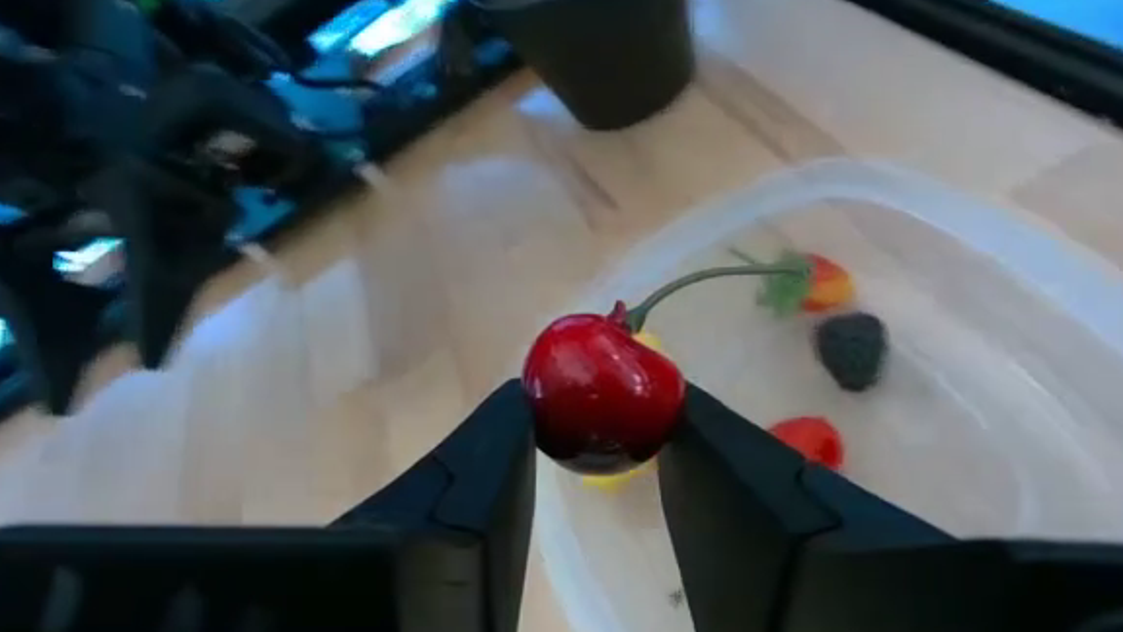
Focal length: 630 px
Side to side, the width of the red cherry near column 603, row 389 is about 24 millimeters.
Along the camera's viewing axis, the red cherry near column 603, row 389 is 89 millimeters out.
